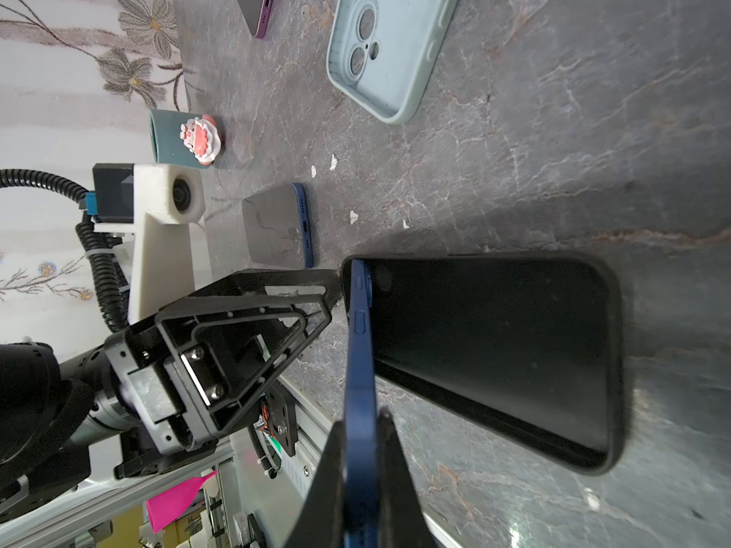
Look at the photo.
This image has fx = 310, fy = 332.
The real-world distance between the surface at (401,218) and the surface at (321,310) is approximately 6.5 cm.
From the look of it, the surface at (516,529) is 14.9 cm from the camera.
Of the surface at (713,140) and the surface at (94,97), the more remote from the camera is the surface at (94,97).
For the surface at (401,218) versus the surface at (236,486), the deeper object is the surface at (236,486).
